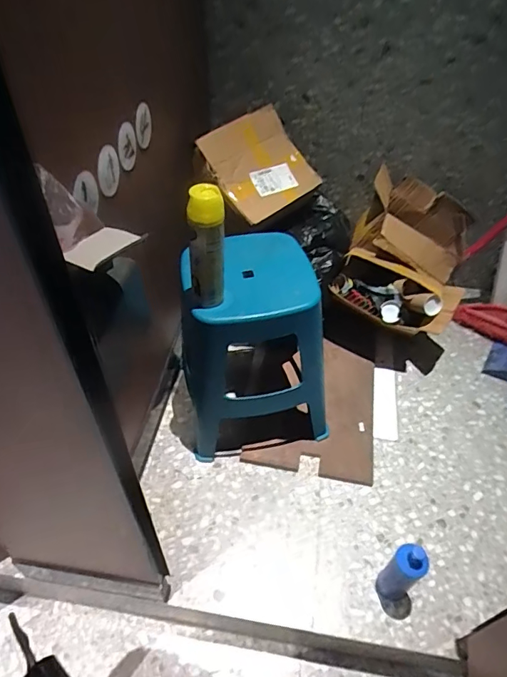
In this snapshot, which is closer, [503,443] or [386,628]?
[386,628]

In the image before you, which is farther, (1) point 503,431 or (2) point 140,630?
(1) point 503,431

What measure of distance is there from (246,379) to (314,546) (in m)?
0.508

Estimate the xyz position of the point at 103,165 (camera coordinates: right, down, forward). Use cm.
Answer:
(-25.3, -29.3, 78.3)

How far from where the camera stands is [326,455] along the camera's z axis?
46.62 inches

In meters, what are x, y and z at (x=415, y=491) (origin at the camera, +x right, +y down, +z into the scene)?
(0.394, 0.371, 1.131)

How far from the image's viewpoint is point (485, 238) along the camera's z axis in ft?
4.390

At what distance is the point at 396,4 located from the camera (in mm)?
1058

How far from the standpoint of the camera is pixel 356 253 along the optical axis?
1.316 meters

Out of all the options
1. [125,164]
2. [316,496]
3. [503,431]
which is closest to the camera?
[125,164]

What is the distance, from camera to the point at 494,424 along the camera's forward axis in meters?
1.258

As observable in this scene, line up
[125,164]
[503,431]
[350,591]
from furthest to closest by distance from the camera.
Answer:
[503,431] → [350,591] → [125,164]

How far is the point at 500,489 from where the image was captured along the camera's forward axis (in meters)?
1.131

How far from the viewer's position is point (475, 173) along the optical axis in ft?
4.361

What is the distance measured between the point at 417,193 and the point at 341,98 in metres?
0.348

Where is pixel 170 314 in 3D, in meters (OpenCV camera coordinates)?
(-0.214, -0.062, 1.191)

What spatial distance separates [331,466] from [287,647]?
0.406 metres

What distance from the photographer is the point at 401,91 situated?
117.4 centimetres

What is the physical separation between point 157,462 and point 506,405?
3.154 ft

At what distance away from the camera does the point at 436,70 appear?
3.688 feet

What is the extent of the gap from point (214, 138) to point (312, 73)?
0.307 m

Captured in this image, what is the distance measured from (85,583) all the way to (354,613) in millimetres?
563

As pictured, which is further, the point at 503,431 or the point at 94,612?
the point at 503,431
